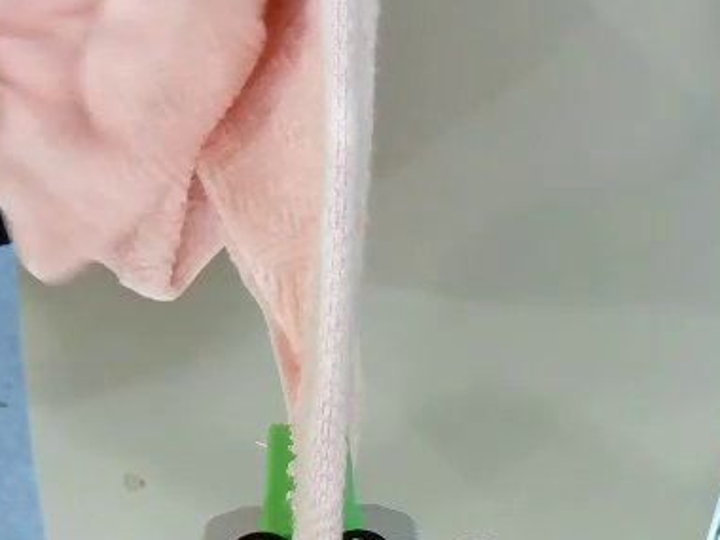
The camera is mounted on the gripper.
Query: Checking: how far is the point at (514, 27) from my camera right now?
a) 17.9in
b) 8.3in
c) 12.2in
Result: a
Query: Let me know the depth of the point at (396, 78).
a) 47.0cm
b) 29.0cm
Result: a
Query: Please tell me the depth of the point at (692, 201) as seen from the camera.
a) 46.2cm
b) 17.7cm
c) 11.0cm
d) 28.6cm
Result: a
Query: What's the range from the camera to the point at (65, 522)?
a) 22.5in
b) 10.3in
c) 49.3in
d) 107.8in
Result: a
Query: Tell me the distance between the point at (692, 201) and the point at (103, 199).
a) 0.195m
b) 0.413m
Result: b
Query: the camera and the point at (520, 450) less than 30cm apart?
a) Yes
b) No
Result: b
